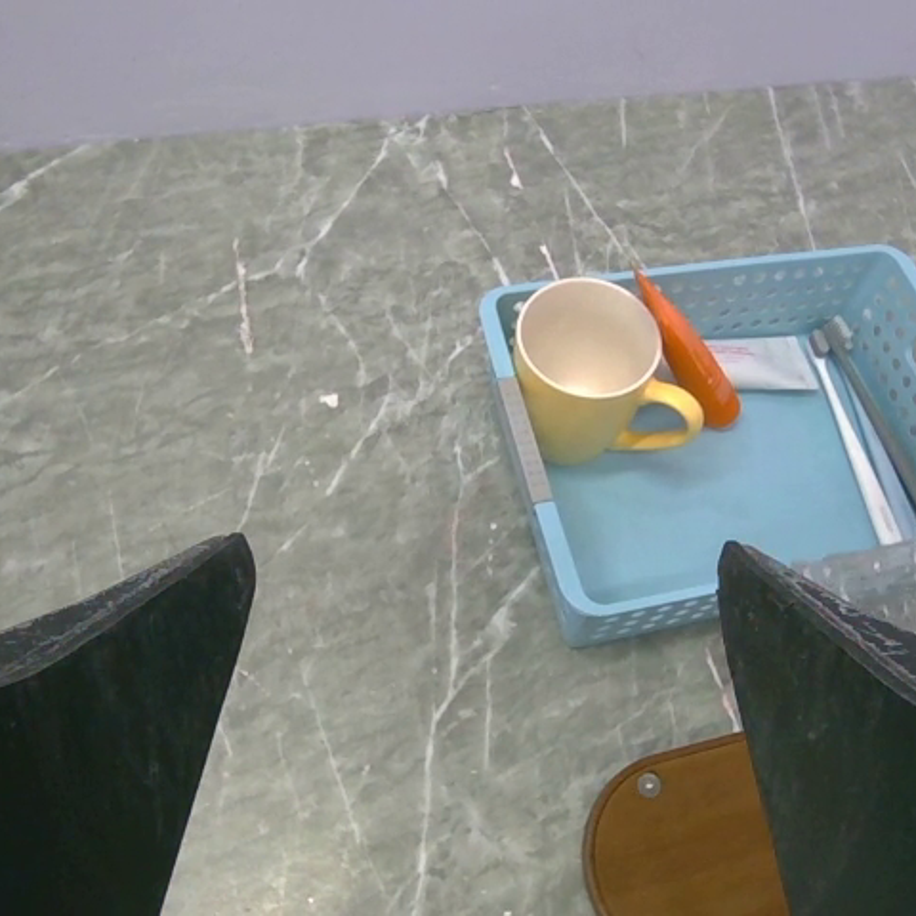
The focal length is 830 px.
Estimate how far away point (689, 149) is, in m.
0.705
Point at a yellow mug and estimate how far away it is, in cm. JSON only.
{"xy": [586, 352], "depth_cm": 47.3}
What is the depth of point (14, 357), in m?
0.522
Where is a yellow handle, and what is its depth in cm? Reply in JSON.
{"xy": [661, 392], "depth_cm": 45.1}
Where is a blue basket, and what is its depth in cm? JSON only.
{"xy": [632, 514], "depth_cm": 51.6}
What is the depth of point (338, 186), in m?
0.631
